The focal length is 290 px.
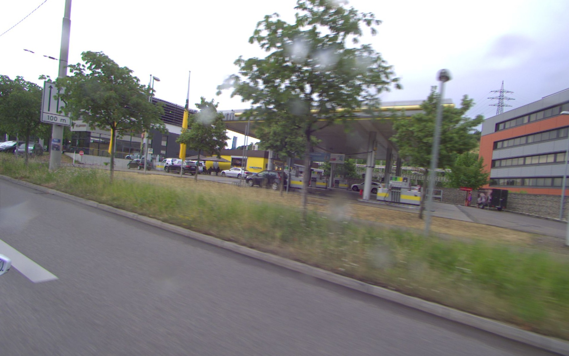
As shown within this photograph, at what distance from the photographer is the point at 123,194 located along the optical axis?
10.3 metres

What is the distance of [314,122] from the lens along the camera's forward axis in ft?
20.6

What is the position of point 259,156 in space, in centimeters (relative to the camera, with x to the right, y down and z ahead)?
(-377, -412, 4248)

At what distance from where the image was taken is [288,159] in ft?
61.4

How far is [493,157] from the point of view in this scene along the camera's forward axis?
6620 centimetres

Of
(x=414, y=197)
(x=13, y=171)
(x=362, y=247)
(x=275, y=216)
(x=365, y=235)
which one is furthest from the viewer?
(x=414, y=197)

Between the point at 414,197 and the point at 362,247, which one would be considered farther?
the point at 414,197

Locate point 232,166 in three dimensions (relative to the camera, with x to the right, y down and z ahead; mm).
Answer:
(-8293, -2856, 45541)

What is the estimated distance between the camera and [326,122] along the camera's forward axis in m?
7.02

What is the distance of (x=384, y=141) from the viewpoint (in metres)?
25.5

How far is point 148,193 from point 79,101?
4.78 metres

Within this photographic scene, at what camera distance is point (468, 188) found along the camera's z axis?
35768 mm

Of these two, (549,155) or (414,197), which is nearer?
(414,197)

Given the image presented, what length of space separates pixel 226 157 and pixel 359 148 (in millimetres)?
22263

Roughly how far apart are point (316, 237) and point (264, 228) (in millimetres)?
1410

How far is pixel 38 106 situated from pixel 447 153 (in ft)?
71.3

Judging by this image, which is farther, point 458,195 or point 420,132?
point 458,195

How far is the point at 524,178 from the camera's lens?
5615 cm

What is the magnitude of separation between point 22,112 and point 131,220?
13556 millimetres

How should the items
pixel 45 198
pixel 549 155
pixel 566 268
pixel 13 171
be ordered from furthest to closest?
pixel 549 155 > pixel 13 171 > pixel 45 198 > pixel 566 268

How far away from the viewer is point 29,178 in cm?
1367

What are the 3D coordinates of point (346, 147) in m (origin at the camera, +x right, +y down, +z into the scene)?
(6.84, -4.17, 32.78)

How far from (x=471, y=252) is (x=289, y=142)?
1247 cm
